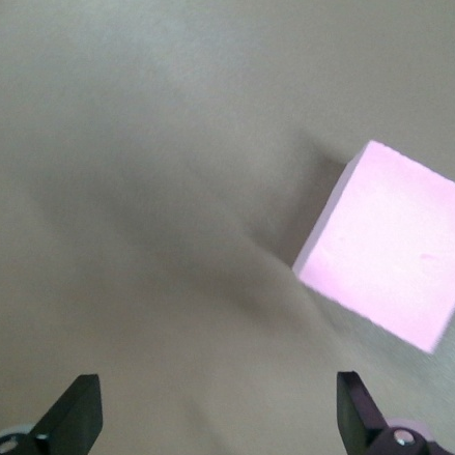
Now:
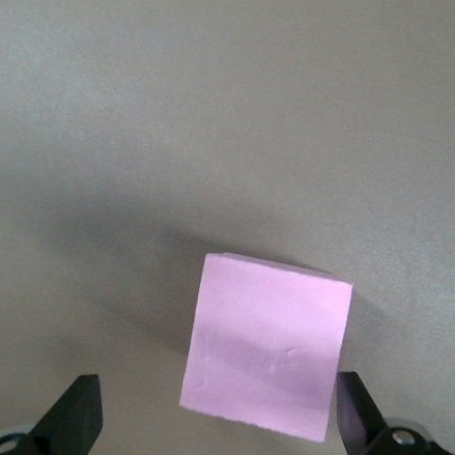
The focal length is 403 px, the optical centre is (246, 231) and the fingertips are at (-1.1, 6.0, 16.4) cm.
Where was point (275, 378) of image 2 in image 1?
[401, 278]
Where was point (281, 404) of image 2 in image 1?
[400, 305]
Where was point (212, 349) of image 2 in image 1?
[348, 234]
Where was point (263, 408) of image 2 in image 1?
[380, 305]
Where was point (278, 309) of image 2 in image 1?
[426, 213]
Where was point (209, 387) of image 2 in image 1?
[333, 269]
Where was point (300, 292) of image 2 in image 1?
[453, 203]
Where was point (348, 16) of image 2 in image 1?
out of view
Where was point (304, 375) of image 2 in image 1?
[431, 283]
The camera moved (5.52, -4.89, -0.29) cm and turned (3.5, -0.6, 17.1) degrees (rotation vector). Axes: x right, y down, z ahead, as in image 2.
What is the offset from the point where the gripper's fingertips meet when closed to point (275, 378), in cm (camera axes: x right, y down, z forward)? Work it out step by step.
Same point in image 1: (401, 278)
Lens distortion: small
Without the rotation = (401, 278) rotated by (-3.5, 0.6, -17.1) degrees = (417, 254)
Parallax in x = 417 - 275 = 142 px
Pixels from centre = 417 - 246 = 171 px
Depth = (focal length * move right - pixels from centre * move ahead) / parallax = (403 * 5.52 - 171 * (-0.29)) / 142 = (2224.56 - (-49.59)) / 142 = 2274.15 / 142 = 16.0 cm
Right of the camera = (x - centre x) * depth / focal length = (275 - 246) * 16.0 / 403 = 1.2 cm
Down from the camera = (y - centre y) * depth / focal length = (378 - 231) * 16.0 / 403 = 5.8 cm
Offset = (right, down, depth) - fingertips = (1.2, 5.8, 16.0) - (-1.1, 6.0, 16.4) = (2.3, -0.2, -0.4) cm
Between the fingers? maybe
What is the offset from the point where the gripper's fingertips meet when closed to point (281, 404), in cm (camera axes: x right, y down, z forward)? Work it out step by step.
Same point in image 1: (400, 305)
Lens distortion: small
Without the rotation = (400, 305) rotated by (-3.5, 0.6, -17.1) degrees = (425, 281)
Parallax in x = 425 - 281 = 144 px
Pixels from centre = 425 - 246 = 179 px
Depth = (focal length * move right - pixels from centre * move ahead) / parallax = (403 * 5.52 - 179 * (-0.29)) / 144 = (2224.56 - (-51.91)) / 144 = 2276.47 / 144 = 15.8 cm
Right of the camera = (x - centre x) * depth / focal length = (281 - 246) * 15.8 / 403 = 1.4 cm
Down from the camera = (y - centre y) * depth / focal length = (404 - 231) * 15.8 / 403 = 6.8 cm
Offset = (right, down, depth) - fingertips = (1.4, 6.8, 15.8) - (-1.1, 6.0, 16.4) = (2.5, 0.8, -0.6) cm
Between the fingers? maybe
